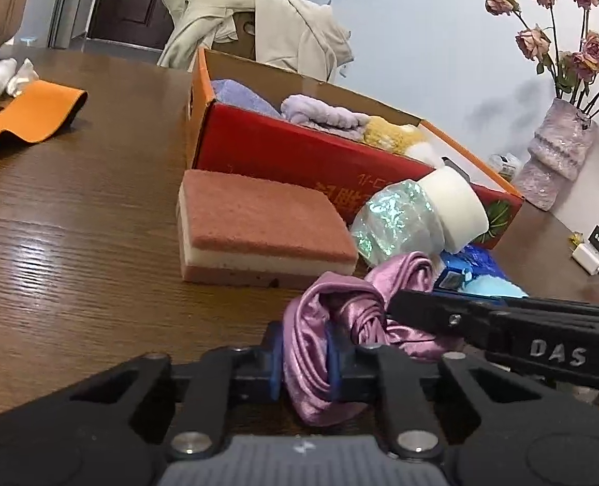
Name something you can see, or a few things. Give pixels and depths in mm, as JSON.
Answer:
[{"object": "purple satin cloth", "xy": [365, 309], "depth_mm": 154}, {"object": "brown table", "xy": [49, 221], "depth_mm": 186}]

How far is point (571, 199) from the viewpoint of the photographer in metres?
0.730

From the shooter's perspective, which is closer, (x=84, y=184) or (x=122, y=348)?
(x=122, y=348)

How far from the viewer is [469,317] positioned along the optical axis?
0.436ft

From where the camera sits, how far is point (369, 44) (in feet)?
5.383

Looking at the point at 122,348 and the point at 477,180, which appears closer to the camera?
the point at 122,348

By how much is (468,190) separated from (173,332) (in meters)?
0.210

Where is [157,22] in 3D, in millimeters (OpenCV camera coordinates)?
(-1684, -2580, 3780)

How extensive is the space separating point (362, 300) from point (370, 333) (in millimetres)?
14

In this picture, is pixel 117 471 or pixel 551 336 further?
pixel 551 336

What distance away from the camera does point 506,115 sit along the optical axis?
927 millimetres

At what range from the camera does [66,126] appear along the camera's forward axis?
0.278 metres

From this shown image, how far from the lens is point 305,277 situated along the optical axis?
0.714 feet

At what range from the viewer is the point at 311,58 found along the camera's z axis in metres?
1.048

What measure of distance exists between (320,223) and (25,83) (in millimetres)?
316

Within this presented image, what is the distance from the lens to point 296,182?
277 millimetres

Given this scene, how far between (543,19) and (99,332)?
3.909 feet

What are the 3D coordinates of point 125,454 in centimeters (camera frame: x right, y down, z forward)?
(-2.9, 3.5, 5.3)
